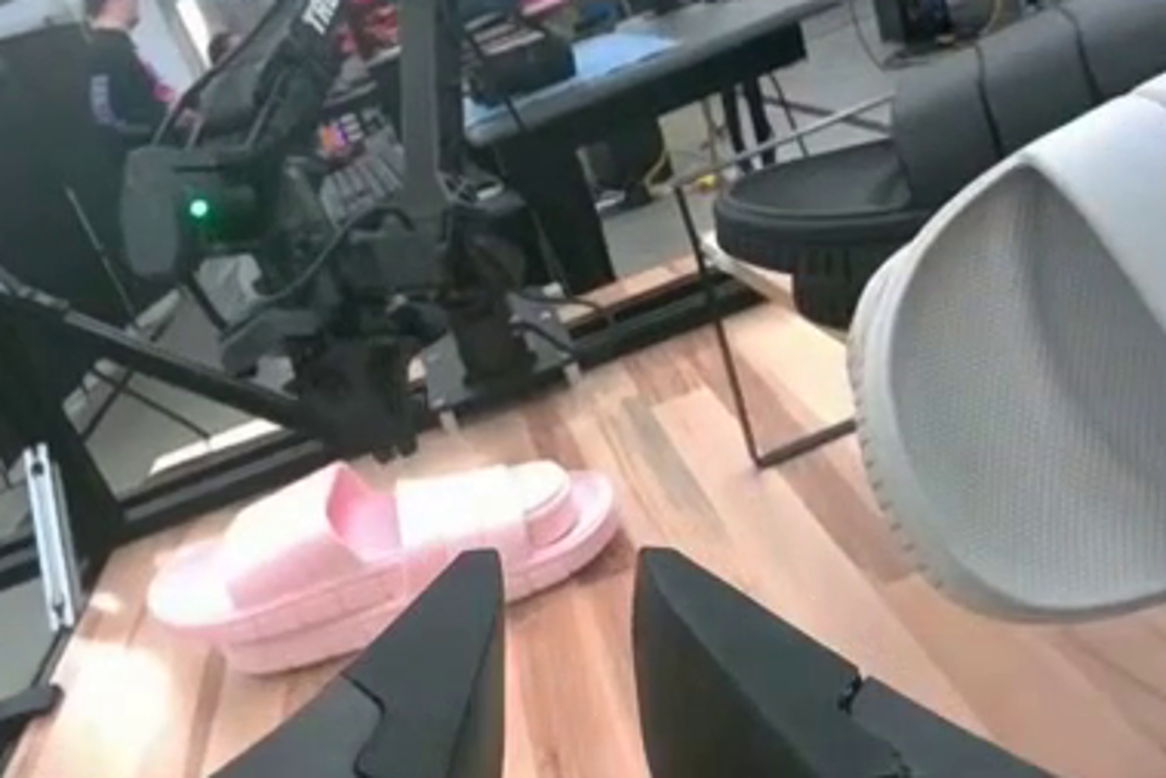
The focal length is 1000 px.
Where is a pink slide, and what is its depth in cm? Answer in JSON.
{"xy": [290, 591], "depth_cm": 54.5}
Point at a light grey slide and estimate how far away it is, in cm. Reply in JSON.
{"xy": [1152, 361], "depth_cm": 20.1}
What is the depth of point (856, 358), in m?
0.211
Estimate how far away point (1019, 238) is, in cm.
21.3
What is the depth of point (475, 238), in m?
0.749
